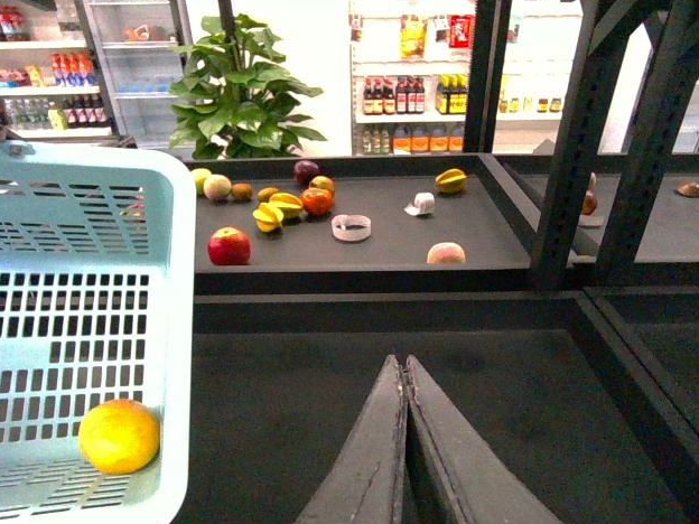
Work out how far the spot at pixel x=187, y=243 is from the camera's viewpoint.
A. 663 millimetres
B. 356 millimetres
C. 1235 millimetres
B
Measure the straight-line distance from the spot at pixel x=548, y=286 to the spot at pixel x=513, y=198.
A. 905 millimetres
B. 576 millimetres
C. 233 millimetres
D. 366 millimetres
D
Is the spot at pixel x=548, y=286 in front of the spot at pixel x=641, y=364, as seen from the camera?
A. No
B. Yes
A
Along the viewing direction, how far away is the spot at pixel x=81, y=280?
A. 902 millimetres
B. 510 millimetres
B
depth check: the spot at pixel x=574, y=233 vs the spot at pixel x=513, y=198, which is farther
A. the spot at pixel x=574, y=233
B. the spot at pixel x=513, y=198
B
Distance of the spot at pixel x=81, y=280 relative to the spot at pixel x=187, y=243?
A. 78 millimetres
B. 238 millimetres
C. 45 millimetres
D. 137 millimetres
B
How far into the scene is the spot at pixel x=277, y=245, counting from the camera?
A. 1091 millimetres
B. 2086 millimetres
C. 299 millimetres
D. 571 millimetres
A
